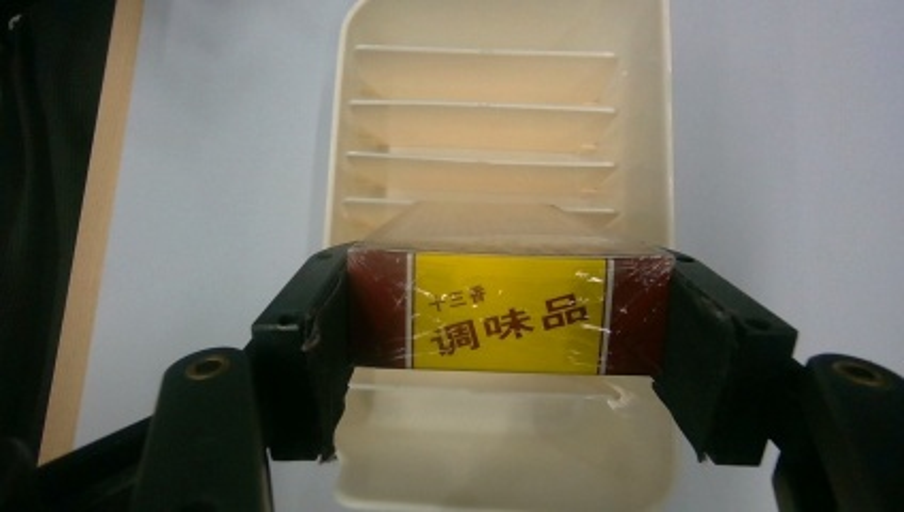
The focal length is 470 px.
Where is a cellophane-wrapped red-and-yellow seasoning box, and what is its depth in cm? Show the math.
Position in the image: (497, 289)
Edge pixels: (350, 283), (665, 292)
Apparent size = √((665 - 350)² + (292 - 283)²) = 315 px
Actual size ≈ 5.5 cm
Distance from the camera = focal length × actual size / apparent size = 470 × 5.5 / 315 = 8.2 cm
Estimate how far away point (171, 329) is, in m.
0.261
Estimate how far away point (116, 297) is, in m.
0.263
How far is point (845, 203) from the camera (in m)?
0.266
